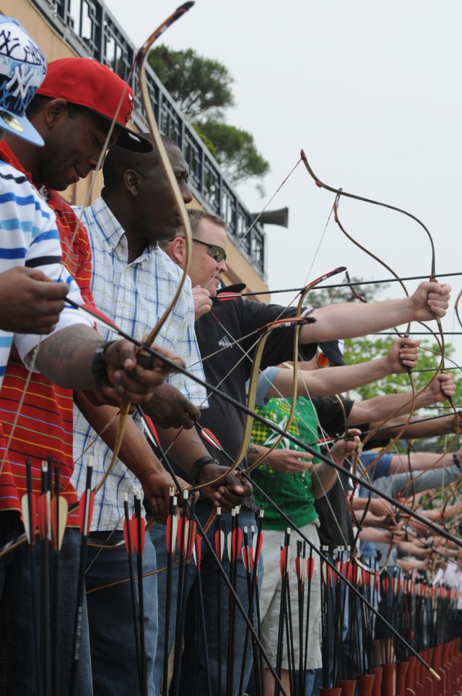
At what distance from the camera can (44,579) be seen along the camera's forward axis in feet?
4.76

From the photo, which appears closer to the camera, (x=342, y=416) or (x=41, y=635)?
(x=41, y=635)

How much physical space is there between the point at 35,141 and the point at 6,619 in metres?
0.86

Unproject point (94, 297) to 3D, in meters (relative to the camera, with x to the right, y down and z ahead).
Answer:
(-0.36, -0.13, 2.36)

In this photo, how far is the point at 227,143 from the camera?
1184 inches

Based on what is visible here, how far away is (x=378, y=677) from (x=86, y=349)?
7.64 feet

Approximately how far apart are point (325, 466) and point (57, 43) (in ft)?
11.2

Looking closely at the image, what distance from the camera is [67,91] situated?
76.5 inches

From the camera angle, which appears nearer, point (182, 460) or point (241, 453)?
point (241, 453)

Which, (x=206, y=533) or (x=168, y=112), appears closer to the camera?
(x=206, y=533)

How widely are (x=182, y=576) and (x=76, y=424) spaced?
1.52 ft

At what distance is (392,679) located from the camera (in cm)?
350

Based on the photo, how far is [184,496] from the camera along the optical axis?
1.98 meters

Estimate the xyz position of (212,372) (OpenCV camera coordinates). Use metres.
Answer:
(-0.06, 0.08, 2.99)

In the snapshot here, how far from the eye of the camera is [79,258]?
6.36 ft

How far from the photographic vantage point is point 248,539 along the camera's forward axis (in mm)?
2658

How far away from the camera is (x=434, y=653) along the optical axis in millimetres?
4730

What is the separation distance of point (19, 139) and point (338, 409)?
10.1 feet

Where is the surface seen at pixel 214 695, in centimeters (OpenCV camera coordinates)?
(-5, 102, 267)

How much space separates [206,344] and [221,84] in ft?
92.0

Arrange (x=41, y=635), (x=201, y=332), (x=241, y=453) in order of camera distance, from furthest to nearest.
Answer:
(x=201, y=332) > (x=241, y=453) > (x=41, y=635)

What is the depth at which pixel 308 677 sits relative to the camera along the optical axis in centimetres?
381

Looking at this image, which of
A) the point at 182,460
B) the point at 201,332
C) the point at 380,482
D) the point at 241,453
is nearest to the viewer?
the point at 241,453
